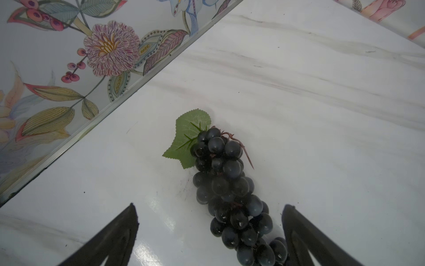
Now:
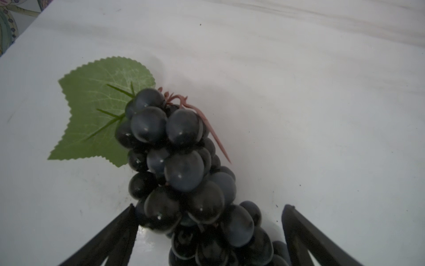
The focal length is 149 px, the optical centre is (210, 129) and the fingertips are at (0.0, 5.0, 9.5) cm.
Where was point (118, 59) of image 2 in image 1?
[197, 110]
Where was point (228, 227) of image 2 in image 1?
[249, 204]
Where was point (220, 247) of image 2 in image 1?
[244, 215]
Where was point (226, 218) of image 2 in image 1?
[248, 200]
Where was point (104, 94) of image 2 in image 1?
[188, 127]
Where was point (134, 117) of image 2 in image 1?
[210, 140]
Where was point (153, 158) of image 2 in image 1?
[215, 161]
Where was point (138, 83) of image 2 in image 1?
[203, 122]
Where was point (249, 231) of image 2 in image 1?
[260, 207]
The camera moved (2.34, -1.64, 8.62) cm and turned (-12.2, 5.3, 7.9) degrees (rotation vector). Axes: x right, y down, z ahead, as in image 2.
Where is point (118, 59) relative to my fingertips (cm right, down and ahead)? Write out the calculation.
Same point in image 1: (197, 110)
Lens distortion: small
Without the rotation = (197, 110) rotated by (12.2, -5.3, -7.9) degrees = (177, 79)
Shift in x = 177 - 118 = 59 px
Pixels from centre = 177 - 210 = -33 px
Depth = (focal length * move right - pixels from centre * move ahead) / shift = (149 * 2.34 - (-33) * 8.62) / 59 = (348.66 - (-284.46)) / 59 = 633.12 / 59 = 10.7 cm
Right of the camera: about -6.6 cm
Down from the camera: about -4.7 cm
Offset = (right, down, depth) - fingertips = (-6.6, -4.7, 10.7) - (0.0, 5.0, 9.5) = (-6.6, -9.7, 1.2) cm
Between the fingers? no
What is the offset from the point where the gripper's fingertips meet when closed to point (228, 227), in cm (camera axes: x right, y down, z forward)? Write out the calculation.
Same point in image 1: (249, 204)
Lens distortion: small
Without the rotation = (249, 204) rotated by (12.2, -5.3, -7.9) degrees = (239, 162)
Shift in y = 162 - 227 = -65 px
Pixels from centre = 162 - 129 = 33 px
Depth = (focal length * move down - pixels from centre * move ahead) / shift = (149 * (-1.64) - 33 * 8.62) / (-65) = (-244.36 - 284.46) / (-65) = -528.82 / (-65) = 8.1 cm
Right of the camera: about 1.0 cm
Down from the camera: about 5.0 cm
Offset = (right, down, depth) - fingertips = (1.0, 5.0, 8.1) - (0.0, 5.0, 9.5) = (1.0, 0.0, -1.4) cm
Between the fingers? yes
